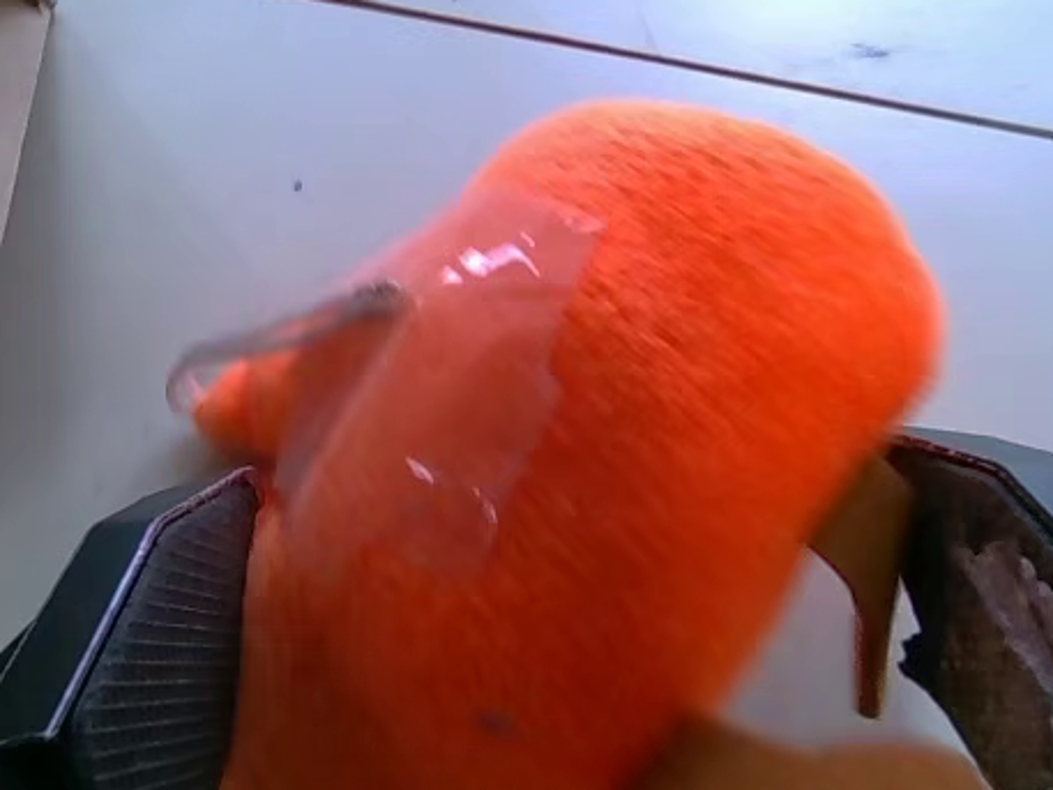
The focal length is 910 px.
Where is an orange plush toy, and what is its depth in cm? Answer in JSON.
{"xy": [646, 461], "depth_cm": 8.0}
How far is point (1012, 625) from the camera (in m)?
0.073
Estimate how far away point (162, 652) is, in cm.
7.4
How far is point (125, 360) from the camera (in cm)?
13.4
